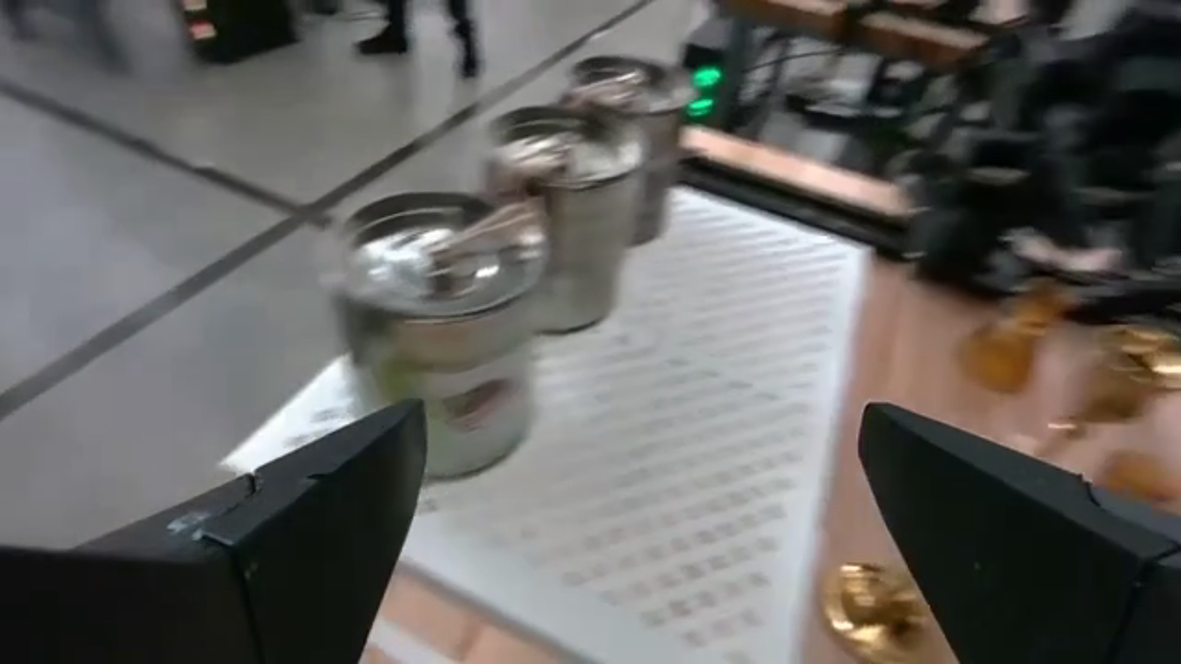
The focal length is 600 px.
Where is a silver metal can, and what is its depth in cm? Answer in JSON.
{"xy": [432, 275], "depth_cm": 21.0}
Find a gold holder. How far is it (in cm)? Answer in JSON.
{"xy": [875, 609], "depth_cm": 40.1}
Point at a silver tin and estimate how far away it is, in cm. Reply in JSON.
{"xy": [637, 89], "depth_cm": 33.6}
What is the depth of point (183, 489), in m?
1.27
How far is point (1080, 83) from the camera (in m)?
0.47
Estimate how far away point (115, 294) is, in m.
1.67
